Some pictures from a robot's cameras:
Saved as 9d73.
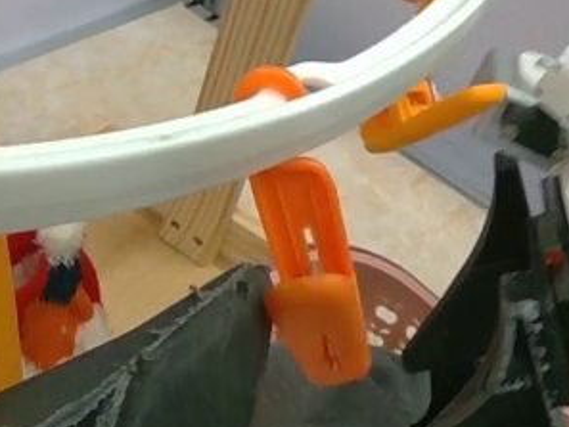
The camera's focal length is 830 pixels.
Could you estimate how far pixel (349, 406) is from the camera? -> approximately 0.407m
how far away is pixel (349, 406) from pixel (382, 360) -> approximately 0.038m
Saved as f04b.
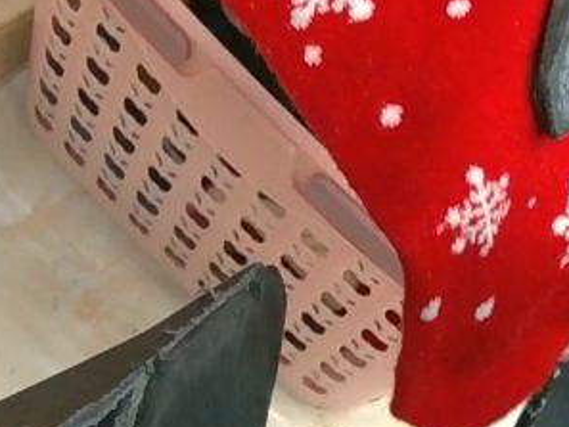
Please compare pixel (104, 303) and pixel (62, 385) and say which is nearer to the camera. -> pixel (62, 385)
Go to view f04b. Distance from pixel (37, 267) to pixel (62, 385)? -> approximately 0.321m
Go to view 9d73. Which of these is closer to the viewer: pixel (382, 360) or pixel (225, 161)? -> pixel (225, 161)
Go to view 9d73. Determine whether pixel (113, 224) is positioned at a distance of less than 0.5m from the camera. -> nope
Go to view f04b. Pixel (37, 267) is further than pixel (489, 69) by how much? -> approximately 0.275m
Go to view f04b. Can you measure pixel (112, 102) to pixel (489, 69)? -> approximately 0.244m
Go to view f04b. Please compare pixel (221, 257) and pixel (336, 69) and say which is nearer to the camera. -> pixel (336, 69)
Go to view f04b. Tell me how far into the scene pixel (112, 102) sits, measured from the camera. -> approximately 0.357m
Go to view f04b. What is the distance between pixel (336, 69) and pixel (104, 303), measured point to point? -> approximately 0.293m
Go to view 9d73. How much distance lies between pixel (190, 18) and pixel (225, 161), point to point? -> approximately 0.801m
